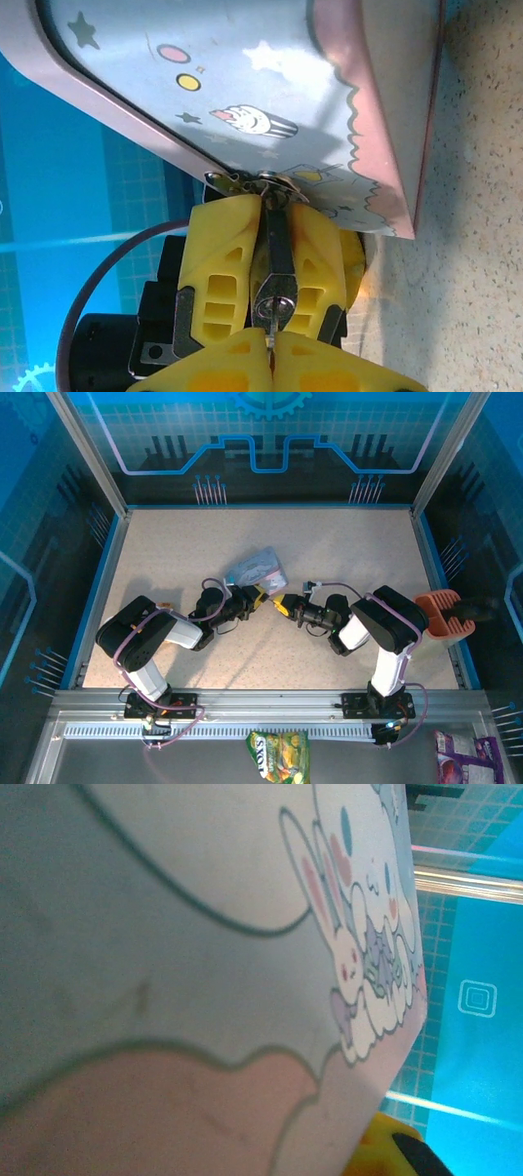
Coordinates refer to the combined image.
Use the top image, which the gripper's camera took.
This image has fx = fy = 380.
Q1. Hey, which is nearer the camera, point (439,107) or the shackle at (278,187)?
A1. The shackle at (278,187).

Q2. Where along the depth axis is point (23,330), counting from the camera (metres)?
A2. About 0.729 metres.

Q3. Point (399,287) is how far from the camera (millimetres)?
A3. About 320 millimetres.

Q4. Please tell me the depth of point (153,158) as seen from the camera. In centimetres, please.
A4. About 73.1 centimetres.

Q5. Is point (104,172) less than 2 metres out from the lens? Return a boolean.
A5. True

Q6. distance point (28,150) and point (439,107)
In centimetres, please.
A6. About 74.4 centimetres.

